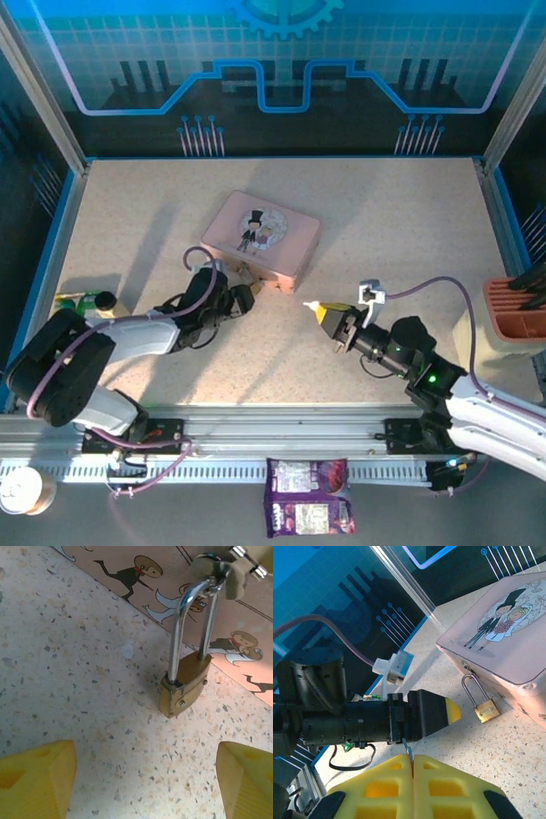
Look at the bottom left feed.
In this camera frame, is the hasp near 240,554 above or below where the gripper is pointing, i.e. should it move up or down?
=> up
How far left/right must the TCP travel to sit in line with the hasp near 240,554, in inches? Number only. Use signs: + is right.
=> 1.1
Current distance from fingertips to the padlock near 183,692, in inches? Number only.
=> 1.5
